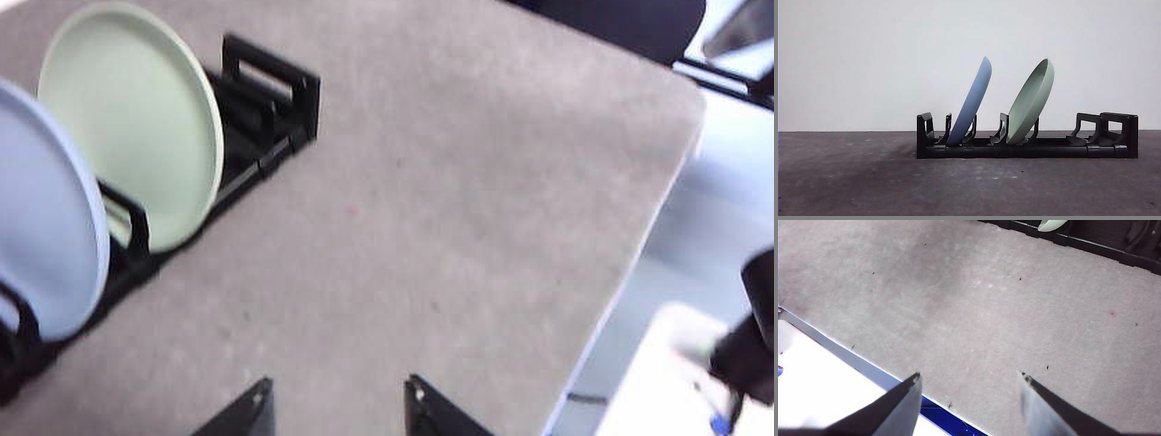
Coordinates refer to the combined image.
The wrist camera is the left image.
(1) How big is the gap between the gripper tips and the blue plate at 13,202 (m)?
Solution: 0.430
